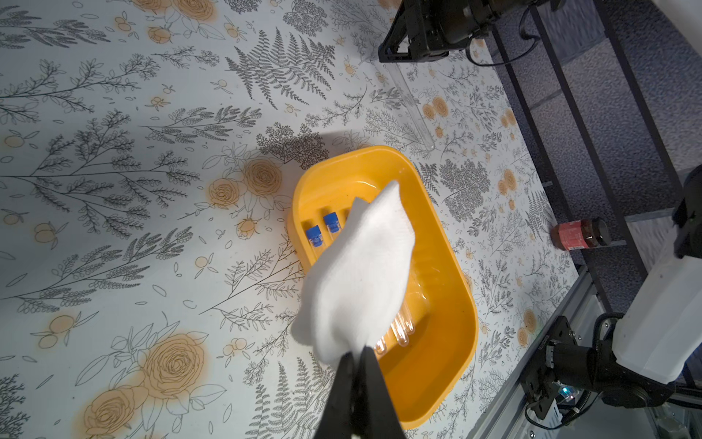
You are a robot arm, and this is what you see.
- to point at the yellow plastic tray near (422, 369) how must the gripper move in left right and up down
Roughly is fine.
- 77 millimeters to the right, then 179 millimeters down.
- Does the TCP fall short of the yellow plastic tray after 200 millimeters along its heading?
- No.
